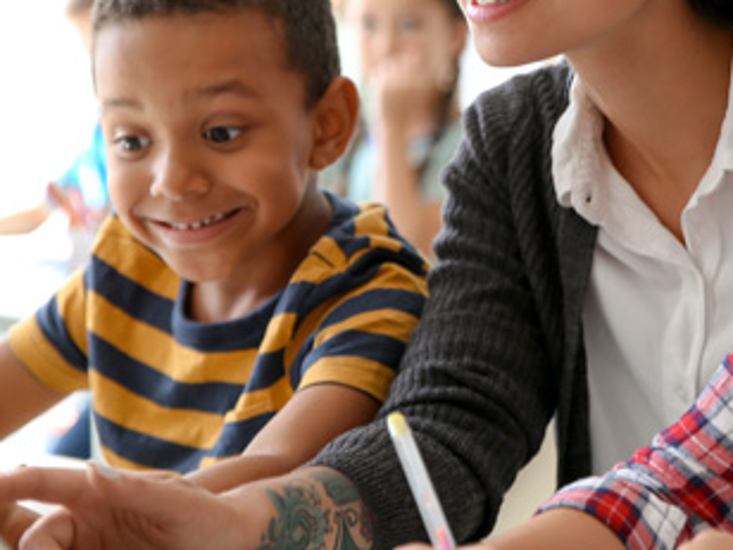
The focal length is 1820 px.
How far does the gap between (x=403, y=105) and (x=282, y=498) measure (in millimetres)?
2503

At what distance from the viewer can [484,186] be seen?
1459mm

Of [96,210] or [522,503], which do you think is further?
[96,210]

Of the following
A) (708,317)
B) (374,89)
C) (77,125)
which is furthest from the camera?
(77,125)

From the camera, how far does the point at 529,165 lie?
145 centimetres

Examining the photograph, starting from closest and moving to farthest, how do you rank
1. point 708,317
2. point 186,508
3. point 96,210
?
point 186,508 < point 708,317 < point 96,210

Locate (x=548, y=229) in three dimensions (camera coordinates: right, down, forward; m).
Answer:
(0.14, -0.04, 1.44)

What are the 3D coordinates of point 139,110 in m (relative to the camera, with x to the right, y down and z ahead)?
(-0.18, -0.13, 1.47)

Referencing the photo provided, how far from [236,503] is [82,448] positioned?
926mm

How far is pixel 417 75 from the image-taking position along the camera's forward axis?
3.66m

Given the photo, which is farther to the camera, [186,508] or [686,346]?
[686,346]

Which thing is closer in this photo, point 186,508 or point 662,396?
point 186,508

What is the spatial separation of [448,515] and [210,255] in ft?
1.08

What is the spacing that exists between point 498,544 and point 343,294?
442mm

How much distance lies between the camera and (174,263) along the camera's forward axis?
1501 millimetres

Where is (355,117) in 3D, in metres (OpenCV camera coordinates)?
(-0.01, -0.14, 1.58)

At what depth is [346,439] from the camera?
126cm

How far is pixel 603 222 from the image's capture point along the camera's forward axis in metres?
1.42

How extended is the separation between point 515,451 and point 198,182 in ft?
1.08

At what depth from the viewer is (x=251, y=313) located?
1492 millimetres

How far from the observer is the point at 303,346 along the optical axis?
1.44 meters

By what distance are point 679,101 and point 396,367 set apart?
1.00ft

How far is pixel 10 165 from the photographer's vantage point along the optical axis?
428 cm
